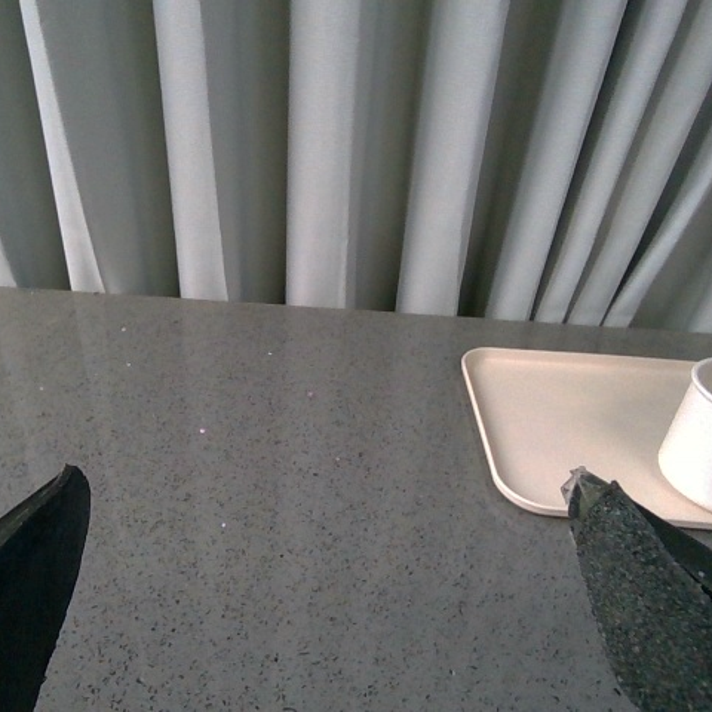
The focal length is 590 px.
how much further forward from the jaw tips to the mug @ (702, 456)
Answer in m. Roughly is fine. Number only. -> 0.24
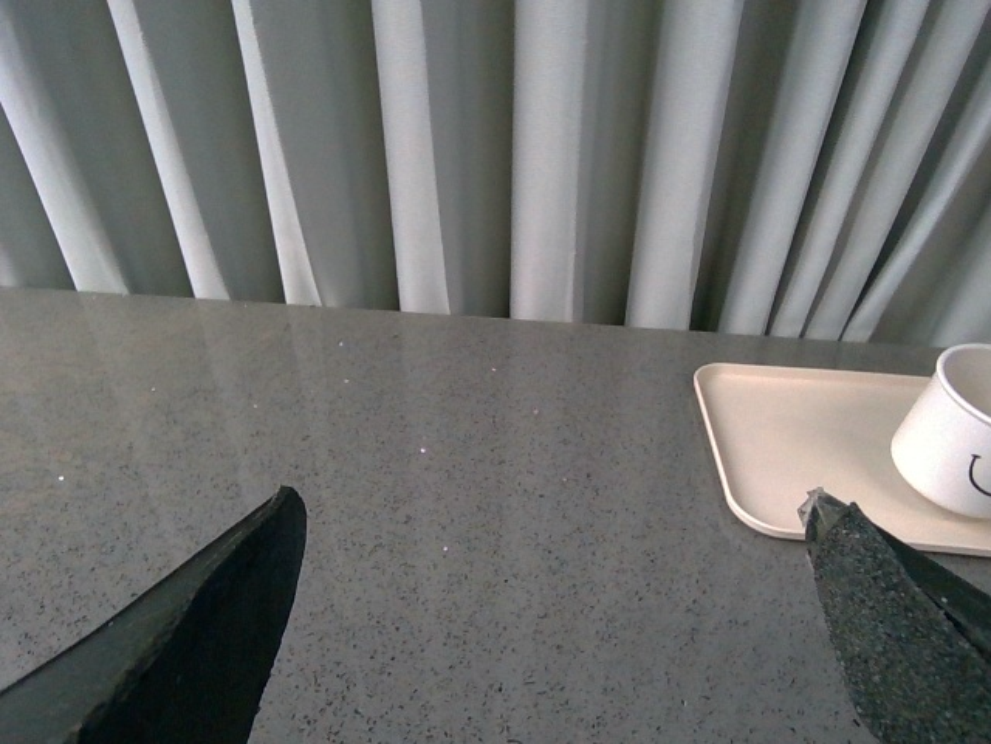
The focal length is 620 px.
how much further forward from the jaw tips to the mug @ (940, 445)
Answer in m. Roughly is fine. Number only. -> 0.24
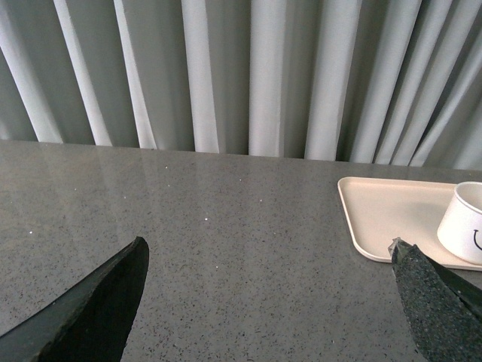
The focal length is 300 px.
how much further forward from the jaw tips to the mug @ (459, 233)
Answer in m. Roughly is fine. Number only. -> 0.24
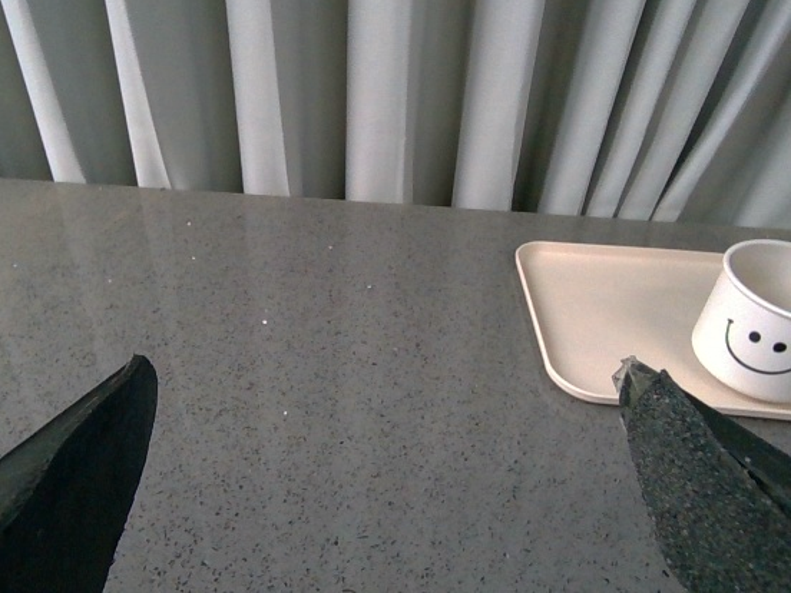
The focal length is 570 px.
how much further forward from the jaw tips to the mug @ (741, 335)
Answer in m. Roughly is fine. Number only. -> 0.24
